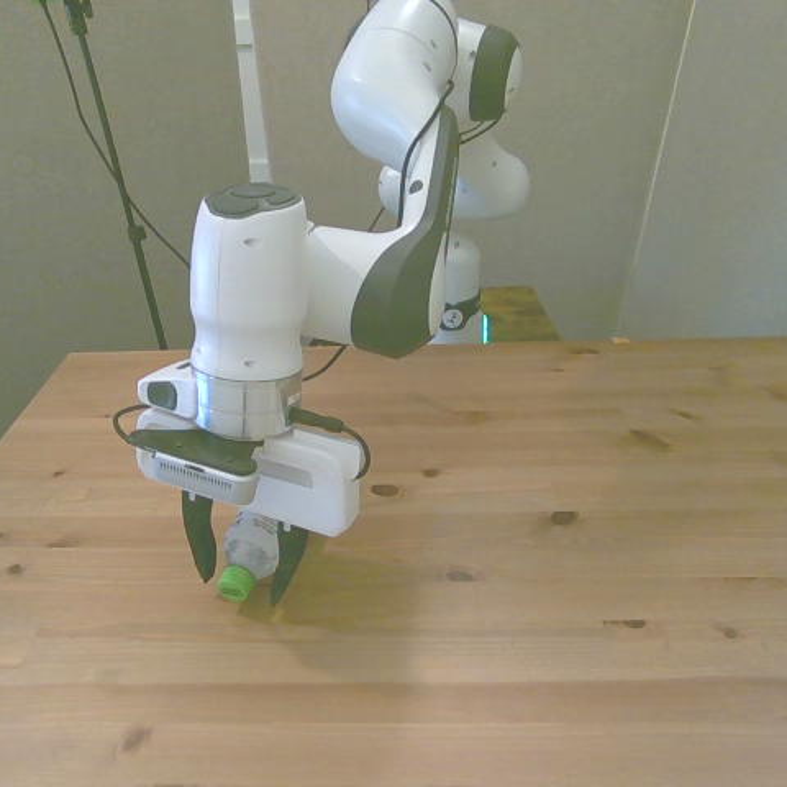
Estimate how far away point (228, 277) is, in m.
0.435
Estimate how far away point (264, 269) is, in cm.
43.5
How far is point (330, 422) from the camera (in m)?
0.488
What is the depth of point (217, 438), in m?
0.503
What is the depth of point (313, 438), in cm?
49.5
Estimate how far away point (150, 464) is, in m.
0.560
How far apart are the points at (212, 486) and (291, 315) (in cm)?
17.2
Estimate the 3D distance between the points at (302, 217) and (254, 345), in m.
0.097
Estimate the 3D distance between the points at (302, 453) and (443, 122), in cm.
32.2
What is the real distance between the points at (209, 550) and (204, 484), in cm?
9.3
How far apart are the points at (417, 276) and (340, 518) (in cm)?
19.7
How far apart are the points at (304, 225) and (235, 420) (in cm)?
15.1
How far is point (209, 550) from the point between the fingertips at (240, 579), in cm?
4.2
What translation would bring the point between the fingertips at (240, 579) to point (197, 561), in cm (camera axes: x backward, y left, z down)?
0.1, 3.9, -1.7
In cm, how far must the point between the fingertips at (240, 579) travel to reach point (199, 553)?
4.5
